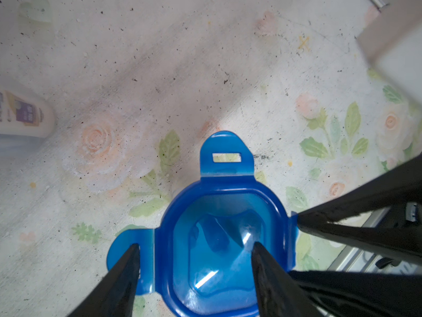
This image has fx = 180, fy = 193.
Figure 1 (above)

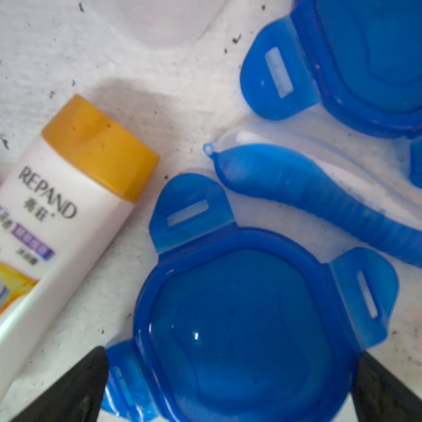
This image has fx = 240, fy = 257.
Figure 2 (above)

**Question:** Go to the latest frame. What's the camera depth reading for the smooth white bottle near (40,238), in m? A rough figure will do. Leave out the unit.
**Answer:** 0.08

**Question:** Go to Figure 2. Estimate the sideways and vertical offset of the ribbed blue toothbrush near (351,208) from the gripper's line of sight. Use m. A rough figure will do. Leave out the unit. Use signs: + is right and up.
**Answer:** (0.05, 0.05)

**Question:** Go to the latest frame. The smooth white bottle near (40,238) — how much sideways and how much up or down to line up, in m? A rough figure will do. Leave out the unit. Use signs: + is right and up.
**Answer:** (-0.06, 0.05)

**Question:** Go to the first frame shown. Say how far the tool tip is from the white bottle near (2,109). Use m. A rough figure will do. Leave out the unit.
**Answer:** 0.19

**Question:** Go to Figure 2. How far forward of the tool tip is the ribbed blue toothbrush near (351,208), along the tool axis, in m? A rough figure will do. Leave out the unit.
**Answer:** 0.02

